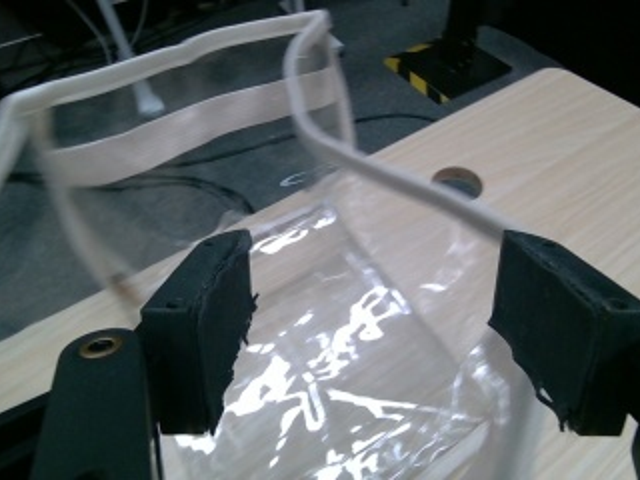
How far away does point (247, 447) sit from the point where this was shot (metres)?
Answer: 0.295 metres.
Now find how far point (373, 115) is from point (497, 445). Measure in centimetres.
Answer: 134.5 centimetres.
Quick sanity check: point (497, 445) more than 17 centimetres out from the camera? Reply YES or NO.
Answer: YES.
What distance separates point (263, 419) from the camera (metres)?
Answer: 0.306 metres.
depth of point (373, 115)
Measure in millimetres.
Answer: 1498 millimetres.
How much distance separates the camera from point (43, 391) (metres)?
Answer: 0.332 metres.
